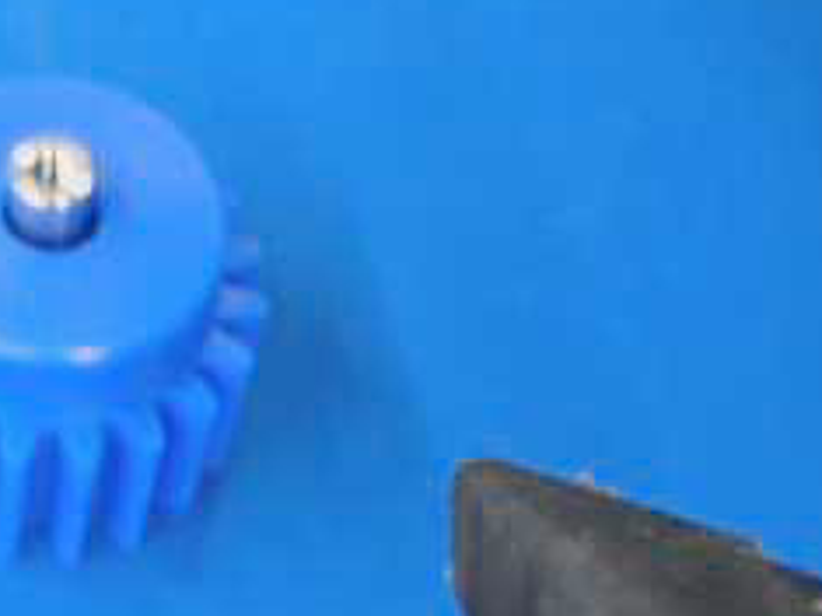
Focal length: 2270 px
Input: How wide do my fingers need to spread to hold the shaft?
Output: To grasp the shaft, the gripper must open about 0.5 in.
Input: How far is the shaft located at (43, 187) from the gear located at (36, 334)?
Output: The shaft and the gear are 0.9 in apart.
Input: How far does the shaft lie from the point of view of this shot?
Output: The camera sees the shaft at a depth of 12.1 in.
